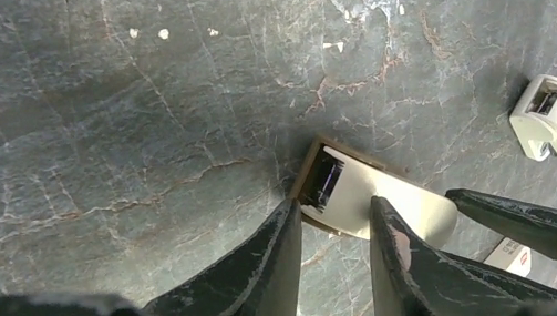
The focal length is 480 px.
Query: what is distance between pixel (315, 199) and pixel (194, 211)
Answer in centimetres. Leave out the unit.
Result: 3.9
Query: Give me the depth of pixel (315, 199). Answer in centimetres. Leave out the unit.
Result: 16.0
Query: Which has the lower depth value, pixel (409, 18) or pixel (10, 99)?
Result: pixel (10, 99)
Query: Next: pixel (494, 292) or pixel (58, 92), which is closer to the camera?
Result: pixel (494, 292)
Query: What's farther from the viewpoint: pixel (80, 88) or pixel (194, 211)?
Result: pixel (194, 211)
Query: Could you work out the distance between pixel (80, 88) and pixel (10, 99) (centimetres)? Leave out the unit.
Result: 1.4
